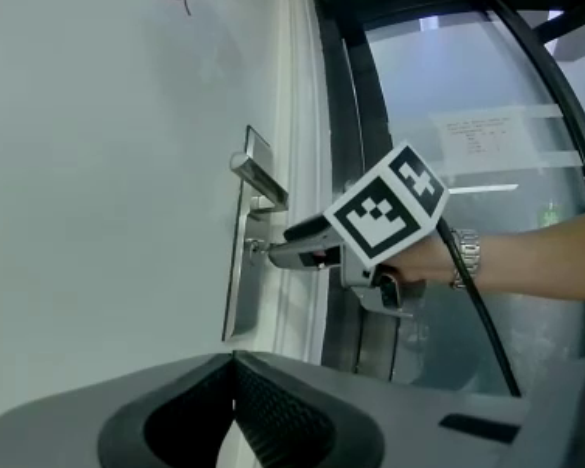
Query: Does the spot at pixel column 415, row 237 lie beyond 11 centimeters of the camera? (Y/N)
Result: Y
Query: For this image, is the spot at pixel column 339, row 127 less than 40 centimeters away from the camera? (Y/N)
Result: N
Query: Tell me how far into the scene the spot at pixel column 295, row 171 sits, measured from the camera. Reply in plain English.
Result: The spot at pixel column 295, row 171 has a depth from the camera of 43.6 centimeters.
